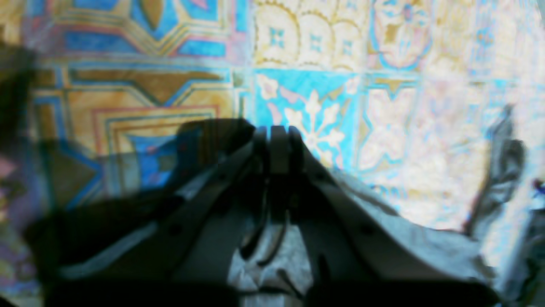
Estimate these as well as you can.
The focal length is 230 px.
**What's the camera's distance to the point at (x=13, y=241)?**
I'd estimate 8.5 cm.

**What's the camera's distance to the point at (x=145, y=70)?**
I'd estimate 9.9 cm.

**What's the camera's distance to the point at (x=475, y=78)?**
I'd estimate 29.5 cm.

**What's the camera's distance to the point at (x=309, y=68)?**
I'd estimate 14.7 cm.

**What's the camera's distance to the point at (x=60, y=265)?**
I'd estimate 9.3 cm.

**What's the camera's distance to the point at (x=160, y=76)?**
I'd estimate 10.2 cm.

